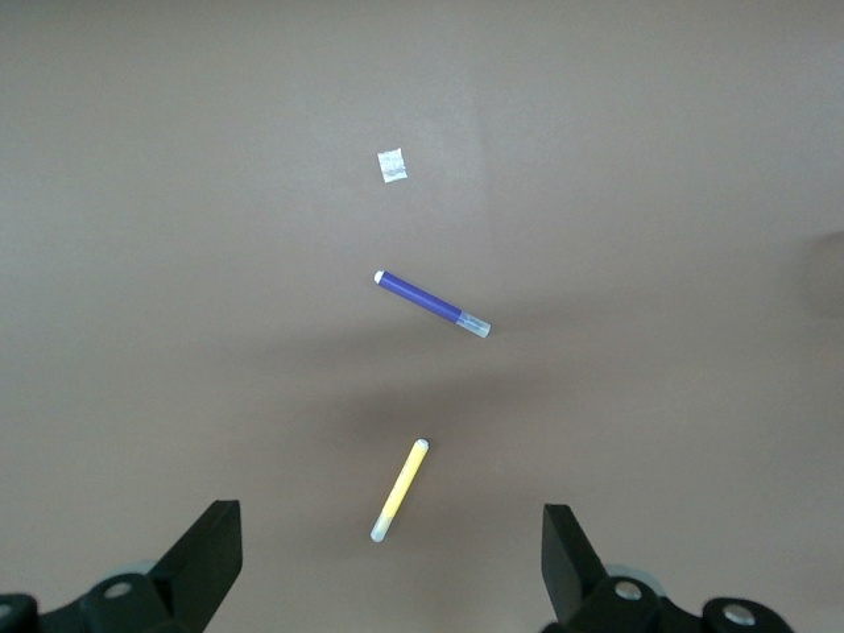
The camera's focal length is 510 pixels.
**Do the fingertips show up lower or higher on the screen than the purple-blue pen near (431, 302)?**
lower

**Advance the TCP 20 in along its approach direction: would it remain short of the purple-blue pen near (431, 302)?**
no

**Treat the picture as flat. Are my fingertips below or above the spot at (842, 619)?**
above

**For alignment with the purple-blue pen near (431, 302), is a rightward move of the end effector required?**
yes

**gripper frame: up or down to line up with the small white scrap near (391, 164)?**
up

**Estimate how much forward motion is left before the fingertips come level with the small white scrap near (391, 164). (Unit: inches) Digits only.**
14.4

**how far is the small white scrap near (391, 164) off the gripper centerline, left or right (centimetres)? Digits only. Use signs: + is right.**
-2.6

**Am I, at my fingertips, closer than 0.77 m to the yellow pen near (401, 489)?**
yes

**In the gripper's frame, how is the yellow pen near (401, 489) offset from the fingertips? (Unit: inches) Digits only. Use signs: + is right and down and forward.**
(-0.7, 6.4, 15.7)

